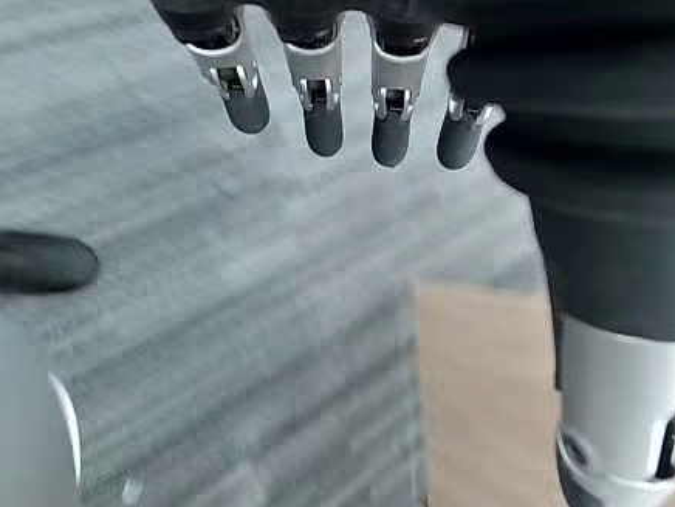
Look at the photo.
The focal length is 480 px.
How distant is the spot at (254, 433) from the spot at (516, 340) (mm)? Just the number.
369

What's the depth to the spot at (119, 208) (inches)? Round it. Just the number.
23

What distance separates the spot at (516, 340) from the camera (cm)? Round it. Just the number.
57

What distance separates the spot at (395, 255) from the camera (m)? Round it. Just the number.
0.76

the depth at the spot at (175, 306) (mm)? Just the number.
605

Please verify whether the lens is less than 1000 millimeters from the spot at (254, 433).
Yes.

